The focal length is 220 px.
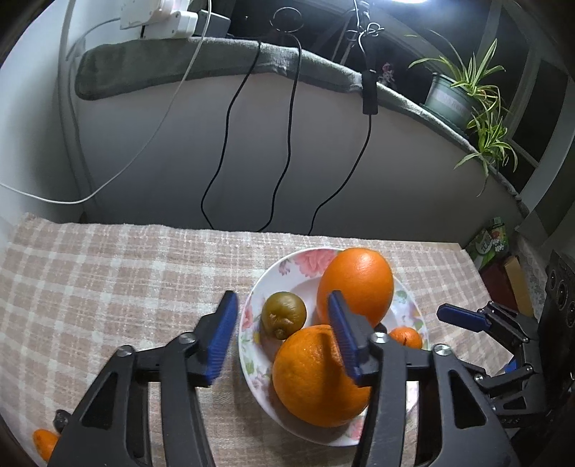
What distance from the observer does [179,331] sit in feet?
0.50

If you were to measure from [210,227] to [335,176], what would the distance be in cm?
25.0

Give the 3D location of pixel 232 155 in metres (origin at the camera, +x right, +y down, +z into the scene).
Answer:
(-0.077, -0.125, 0.309)

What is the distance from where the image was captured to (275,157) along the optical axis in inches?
12.69

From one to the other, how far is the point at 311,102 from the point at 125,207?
0.37 meters

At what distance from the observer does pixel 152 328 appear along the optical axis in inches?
5.76

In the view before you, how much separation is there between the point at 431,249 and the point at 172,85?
0.49 metres

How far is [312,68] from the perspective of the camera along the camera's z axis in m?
0.23

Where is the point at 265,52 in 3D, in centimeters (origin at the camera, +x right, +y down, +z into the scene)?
(-2.3, -23.3, 20.2)

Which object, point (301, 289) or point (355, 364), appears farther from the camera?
point (301, 289)

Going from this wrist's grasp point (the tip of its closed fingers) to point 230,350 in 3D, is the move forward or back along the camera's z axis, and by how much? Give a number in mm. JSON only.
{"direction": "forward", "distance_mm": 26}

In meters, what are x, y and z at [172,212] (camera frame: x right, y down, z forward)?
(-0.207, -0.049, 0.373)

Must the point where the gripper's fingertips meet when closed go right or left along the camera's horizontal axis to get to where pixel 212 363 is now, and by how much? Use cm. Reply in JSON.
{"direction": "left", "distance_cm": 2.6}

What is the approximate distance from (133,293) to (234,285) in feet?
0.31

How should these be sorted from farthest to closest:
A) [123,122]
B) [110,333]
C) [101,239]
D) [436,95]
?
1. [436,95]
2. [123,122]
3. [101,239]
4. [110,333]

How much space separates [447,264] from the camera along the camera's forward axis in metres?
0.32

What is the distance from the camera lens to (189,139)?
27.8 centimetres

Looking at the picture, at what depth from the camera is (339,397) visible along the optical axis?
0.299 ft

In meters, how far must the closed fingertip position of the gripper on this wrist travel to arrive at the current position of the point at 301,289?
0.07

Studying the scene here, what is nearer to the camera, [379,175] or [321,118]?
[321,118]

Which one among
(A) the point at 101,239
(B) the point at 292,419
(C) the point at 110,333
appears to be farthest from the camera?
(A) the point at 101,239

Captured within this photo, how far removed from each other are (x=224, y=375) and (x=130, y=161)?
0.34 meters

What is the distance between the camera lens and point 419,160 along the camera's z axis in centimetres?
35.1

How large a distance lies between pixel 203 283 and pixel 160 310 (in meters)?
0.05

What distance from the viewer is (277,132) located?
0.29 meters

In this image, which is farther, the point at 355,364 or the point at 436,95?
the point at 436,95

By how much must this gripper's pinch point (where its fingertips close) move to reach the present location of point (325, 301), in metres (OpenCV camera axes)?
(0.033, 0.014, 0.033)
